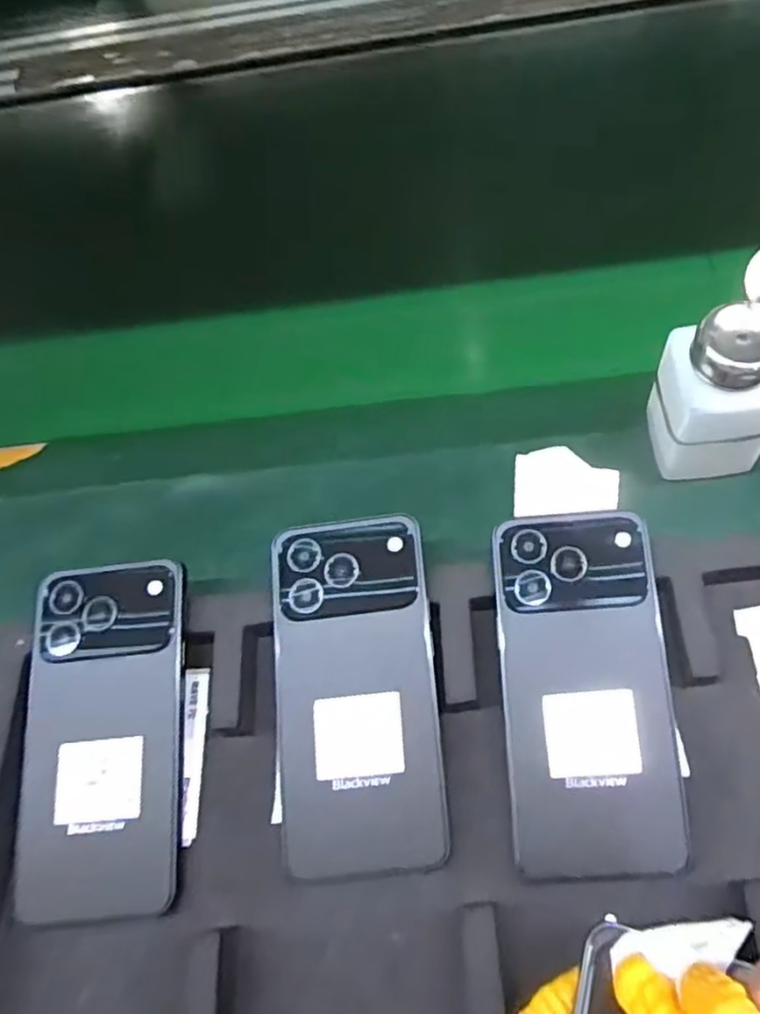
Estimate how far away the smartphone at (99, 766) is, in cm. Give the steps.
Edge pixels: (101, 567), (97, 921)
Real span parallel to the image plane ≈ 16.9 cm
Span in pixels = sqrt((101 - 97)^2 + (921 - 567)^2) = 354 px
Focal length ≈ 680 px
Depth = focal length * real span / span in pixels = 680 * 16.9 / 354 = 32.5 cm
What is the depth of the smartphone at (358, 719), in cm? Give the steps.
Edge pixels: (339, 523), (368, 874)
Real span parallel to the image plane ≈ 16.7 cm
Span in pixels = sqrt((368 - 339)^2 + (874 - 523)^2) = 352 px
Depth = focal length * real span / span in pixels = 680 * 16.7 / 352 = 32.3 cm
